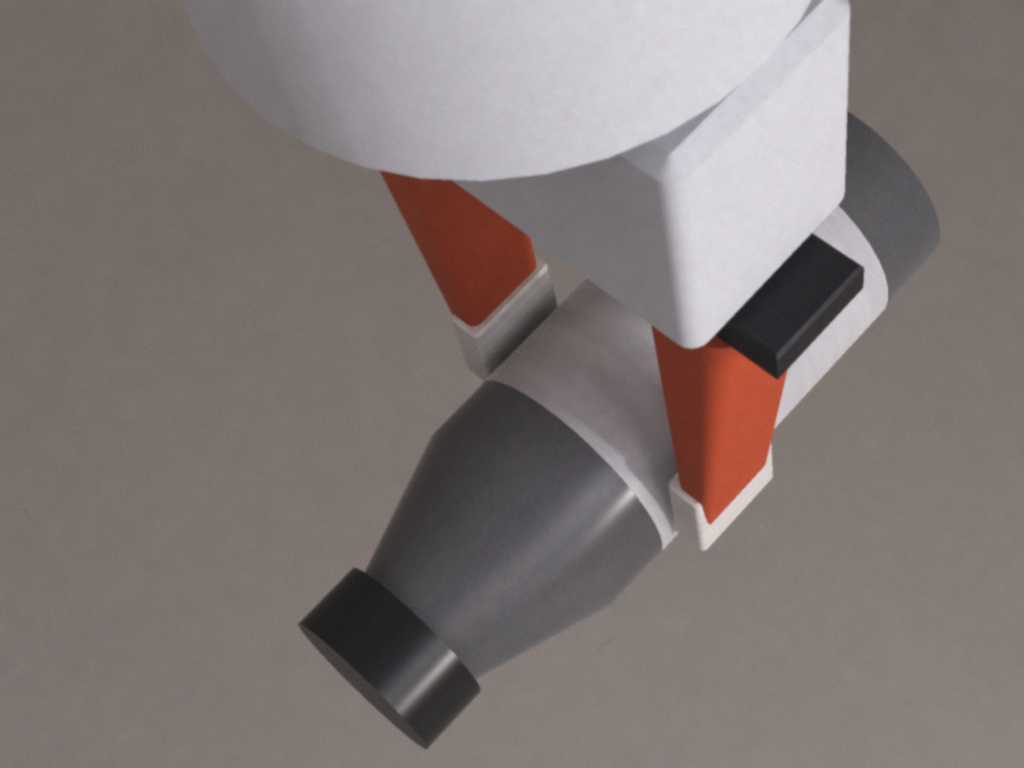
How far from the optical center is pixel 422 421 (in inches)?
33.29

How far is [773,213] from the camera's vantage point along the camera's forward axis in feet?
0.693

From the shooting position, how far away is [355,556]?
2.559 ft

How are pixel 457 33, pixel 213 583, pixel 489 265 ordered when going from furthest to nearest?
pixel 213 583 > pixel 489 265 > pixel 457 33

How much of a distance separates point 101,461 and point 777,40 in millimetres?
678

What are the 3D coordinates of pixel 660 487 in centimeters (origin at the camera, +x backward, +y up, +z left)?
(-29.9, -1.7, -2.5)

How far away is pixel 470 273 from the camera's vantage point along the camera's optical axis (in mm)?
296

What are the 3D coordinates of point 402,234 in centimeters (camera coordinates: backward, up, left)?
(-95.7, 7.9, 5.8)

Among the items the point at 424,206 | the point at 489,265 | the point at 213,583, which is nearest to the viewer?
the point at 424,206

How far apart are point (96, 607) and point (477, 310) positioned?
49.5 cm

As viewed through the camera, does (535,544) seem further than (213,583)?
No

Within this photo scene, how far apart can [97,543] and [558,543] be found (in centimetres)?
53.1

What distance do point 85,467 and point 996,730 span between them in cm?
41.3

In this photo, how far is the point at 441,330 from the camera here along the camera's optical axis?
2.941 ft

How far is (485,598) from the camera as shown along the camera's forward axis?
11.51 inches

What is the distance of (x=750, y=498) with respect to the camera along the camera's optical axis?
1.002 ft

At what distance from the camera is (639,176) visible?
191mm

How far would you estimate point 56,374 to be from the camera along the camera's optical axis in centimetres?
87.2

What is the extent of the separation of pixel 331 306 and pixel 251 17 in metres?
0.742

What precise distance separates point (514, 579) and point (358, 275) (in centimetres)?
64.9

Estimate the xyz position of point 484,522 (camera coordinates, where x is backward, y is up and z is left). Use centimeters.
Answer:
(-29.2, -2.2, 0.4)

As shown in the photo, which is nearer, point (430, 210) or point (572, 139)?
point (572, 139)

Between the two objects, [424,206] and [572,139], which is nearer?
[572,139]
